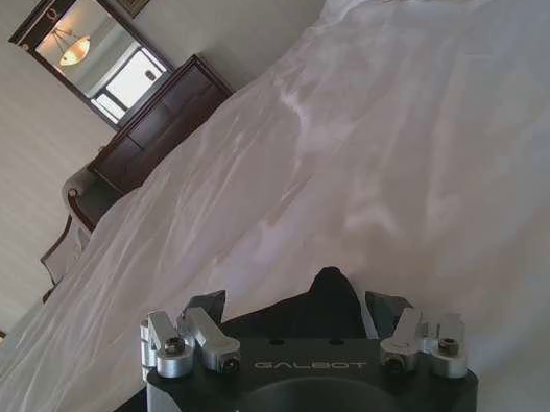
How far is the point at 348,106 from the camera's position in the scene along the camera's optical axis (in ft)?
1.48

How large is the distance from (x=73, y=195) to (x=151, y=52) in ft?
4.11

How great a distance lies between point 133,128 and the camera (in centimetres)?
294.2

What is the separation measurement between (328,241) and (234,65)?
3.24m

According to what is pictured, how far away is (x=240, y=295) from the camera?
0.33 metres

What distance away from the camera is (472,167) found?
0.23 m

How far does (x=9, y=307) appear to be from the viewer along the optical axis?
3876 millimetres

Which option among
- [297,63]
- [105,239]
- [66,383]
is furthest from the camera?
[105,239]

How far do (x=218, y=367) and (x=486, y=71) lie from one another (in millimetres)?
262

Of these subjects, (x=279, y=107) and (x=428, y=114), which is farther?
(x=279, y=107)

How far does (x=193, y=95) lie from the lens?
2906mm

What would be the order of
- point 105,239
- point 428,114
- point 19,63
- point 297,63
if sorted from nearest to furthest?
1. point 428,114
2. point 297,63
3. point 105,239
4. point 19,63

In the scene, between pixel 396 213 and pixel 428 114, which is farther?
pixel 428 114

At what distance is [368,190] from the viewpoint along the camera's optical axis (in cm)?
29.5

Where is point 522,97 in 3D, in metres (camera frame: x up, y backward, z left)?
(0.063, -0.233, -0.142)

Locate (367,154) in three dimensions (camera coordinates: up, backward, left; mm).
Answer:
(41, -326, -74)

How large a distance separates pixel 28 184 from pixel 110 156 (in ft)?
3.37

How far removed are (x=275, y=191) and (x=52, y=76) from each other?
11.109ft

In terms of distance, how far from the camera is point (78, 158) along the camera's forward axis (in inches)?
135.39

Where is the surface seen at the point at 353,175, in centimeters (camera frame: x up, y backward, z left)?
(2.4, -32.4, -6.2)

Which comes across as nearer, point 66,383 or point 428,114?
point 428,114

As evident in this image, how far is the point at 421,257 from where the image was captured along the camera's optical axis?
21.8 centimetres

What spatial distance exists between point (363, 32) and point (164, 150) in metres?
2.59
